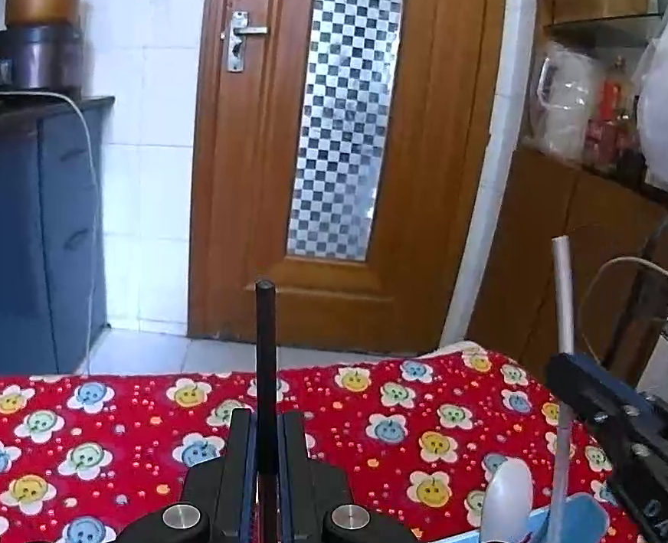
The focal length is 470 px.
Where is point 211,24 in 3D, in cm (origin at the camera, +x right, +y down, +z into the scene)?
(-31.9, -69.3, 115.9)

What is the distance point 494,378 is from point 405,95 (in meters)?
1.023

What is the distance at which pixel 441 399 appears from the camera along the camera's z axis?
0.441 m

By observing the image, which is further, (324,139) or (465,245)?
(465,245)

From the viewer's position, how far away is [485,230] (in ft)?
4.762

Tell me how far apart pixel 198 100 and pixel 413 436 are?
1151 mm

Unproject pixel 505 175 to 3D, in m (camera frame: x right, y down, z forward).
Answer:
(0.532, -0.297, 1.369)

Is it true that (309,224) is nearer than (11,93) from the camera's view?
No

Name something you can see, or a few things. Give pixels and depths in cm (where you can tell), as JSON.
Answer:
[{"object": "red flowered tablecloth", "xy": [96, 466], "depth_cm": 28.9}, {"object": "white utensil handle", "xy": [562, 298]}, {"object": "wooden door", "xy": [342, 68], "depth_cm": 125.9}, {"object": "white spoon", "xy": [506, 499], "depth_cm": 16.9}, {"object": "thin black utensil handle", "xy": [265, 343], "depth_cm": 11.2}]

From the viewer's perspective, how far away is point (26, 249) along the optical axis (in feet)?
2.893

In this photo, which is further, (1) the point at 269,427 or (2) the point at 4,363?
(2) the point at 4,363

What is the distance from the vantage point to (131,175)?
132.1 cm

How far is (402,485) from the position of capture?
0.330 meters

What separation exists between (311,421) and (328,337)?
118.1 centimetres

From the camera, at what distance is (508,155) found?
4.437 ft

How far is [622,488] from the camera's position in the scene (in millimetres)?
118

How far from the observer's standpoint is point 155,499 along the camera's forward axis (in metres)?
0.274

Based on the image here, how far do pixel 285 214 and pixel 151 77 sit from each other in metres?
0.574
